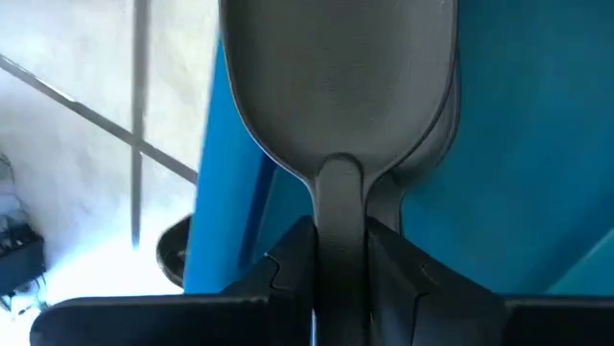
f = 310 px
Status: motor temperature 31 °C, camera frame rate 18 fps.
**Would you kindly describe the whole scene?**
A dark gripper is at the bottom of the view, around the handle of a dark grey, spoon-like utensil, with a similar dark shape partly hidden behind it. Below them is a bright blue surface with a raised edge. On the left is a pale tiled floor with dark grout lines and some dark objects.

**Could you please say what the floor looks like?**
The floor is made of pale tiles with dark grout lines between them.

**Depth check: is the surface at [352, 328] in front of the surface at [169, 111] from the camera's point of view? Answer yes or no.**
yes

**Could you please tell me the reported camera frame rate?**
The reported camera frame rate is 18 fps.

**What's the z-distance of the surface at [269, 167] from the camera, in m? A rough figure will do.**
Looks like 0.20 m.

**The surface at [33, 179]: how much farther than the long black spoon located at [338, 86], in m? A rough figure will do.**
Around 2.10 m deeper.

**How far into the scene is the surface at [27, 223], counting from the camera, in m? A rough figure will do.**
Roughly 2.52 m.

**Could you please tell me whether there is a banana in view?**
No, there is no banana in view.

